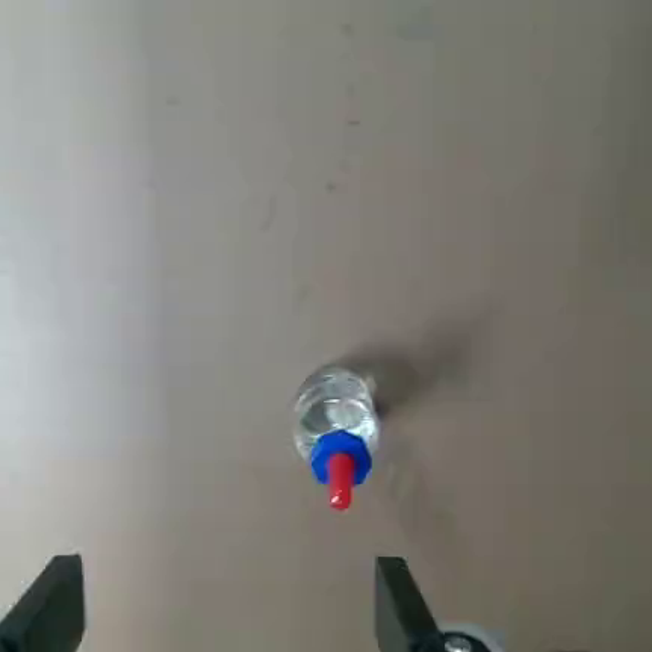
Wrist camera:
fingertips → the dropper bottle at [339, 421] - 22.1 centimetres
